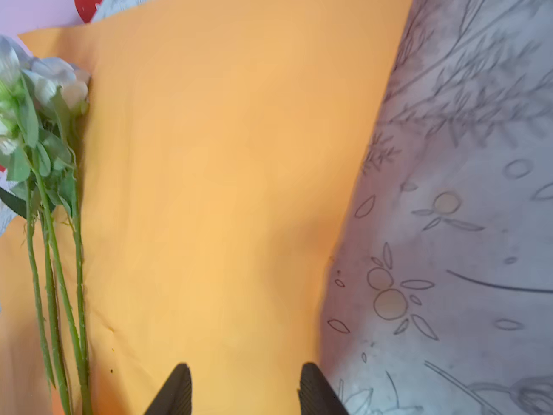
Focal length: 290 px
Of the two upright gridlines in a rule-of-thirds overlay, which one, right or left, is closer to the bouquet?
Options: right | left

left

If the camera pans left, does the bouquet leave the frame later or earlier than whatever is at the centre right now?
Options: later | earlier

later

